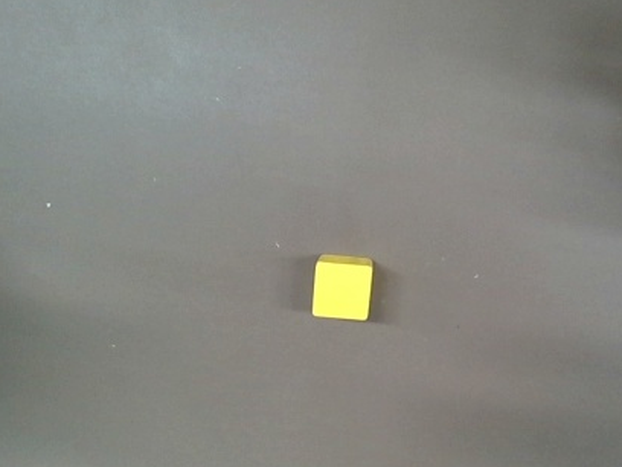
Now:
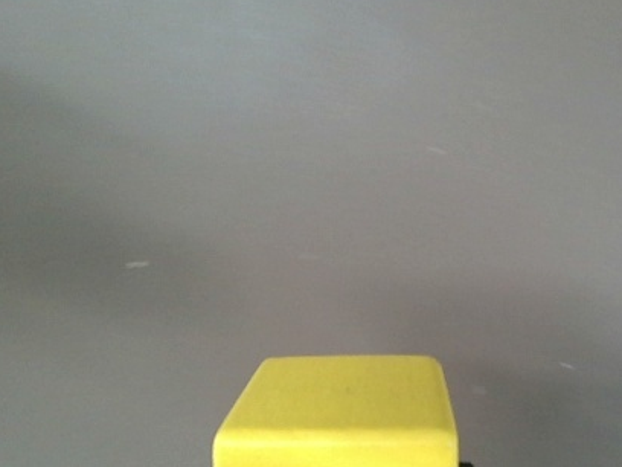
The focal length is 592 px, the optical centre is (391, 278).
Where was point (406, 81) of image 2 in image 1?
[190, 63]
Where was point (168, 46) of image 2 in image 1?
[44, 67]
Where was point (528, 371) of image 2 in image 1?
[305, 229]
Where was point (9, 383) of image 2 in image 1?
out of view
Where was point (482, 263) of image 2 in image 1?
[260, 165]
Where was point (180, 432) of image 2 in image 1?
[97, 314]
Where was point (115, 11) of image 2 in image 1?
[7, 51]
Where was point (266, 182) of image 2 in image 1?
[119, 139]
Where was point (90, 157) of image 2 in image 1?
[8, 144]
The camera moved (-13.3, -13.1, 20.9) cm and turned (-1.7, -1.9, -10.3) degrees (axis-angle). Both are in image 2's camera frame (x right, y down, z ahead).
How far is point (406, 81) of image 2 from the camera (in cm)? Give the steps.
Same point in image 1: (190, 63)
Lens distortion: small
Without the rotation = (190, 63) rotated by (1.7, 1.9, 10.3) degrees = (252, 14)
Shift in x = 252 − 406 = -154 px
Pixels from centre = 252 − 391 = -139 px
Depth = (focal length × move right − pixels from centre × move ahead) / shift = (592 × (-13.3) − (-139) × 20.9) / (-154) = (-7873.6 − (-2905.1)) / (-154) = -4968.5 / (-154) = 32.3 cm
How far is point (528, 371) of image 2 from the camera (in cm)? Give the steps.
Same point in image 1: (305, 229)
Lens distortion: small
Without the rotation = (305, 229) rotated by (1.7, 1.9, 10.3) degrees = (336, 199)
Shift in x = 336 − 528 = -192 px
Pixels from centre = 336 − 391 = -55 px
Depth = (focal length × move right − pixels from centre × move ahead) / shift = (592 × (-13.3) − (-55) × 20.9) / (-192) = (-7873.6 − (-1149.5)) / (-192) = -6724.1 / (-192) = 35.0 cm
